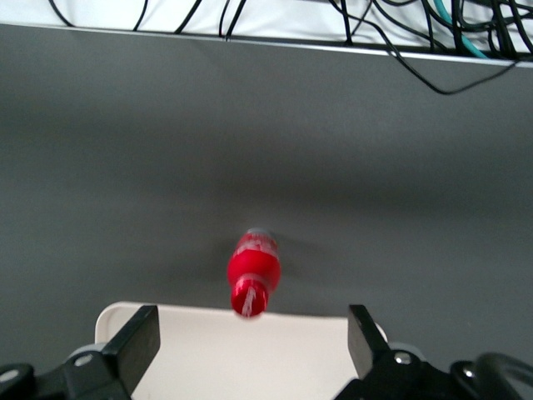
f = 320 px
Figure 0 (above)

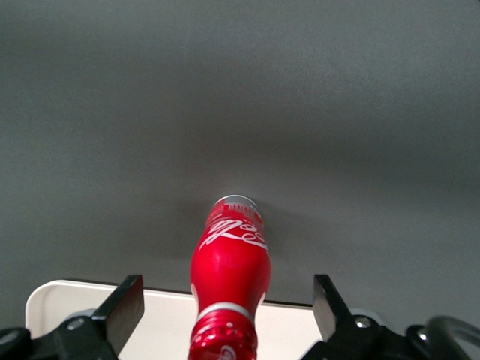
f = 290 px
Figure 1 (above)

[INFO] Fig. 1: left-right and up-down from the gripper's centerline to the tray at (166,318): 7.1 cm to the left, then 10.7 cm down
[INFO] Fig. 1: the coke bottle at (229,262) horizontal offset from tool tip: 0.3 cm to the right
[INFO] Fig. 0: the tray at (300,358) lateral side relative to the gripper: right
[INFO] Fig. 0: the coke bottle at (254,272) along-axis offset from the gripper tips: 12.4 cm
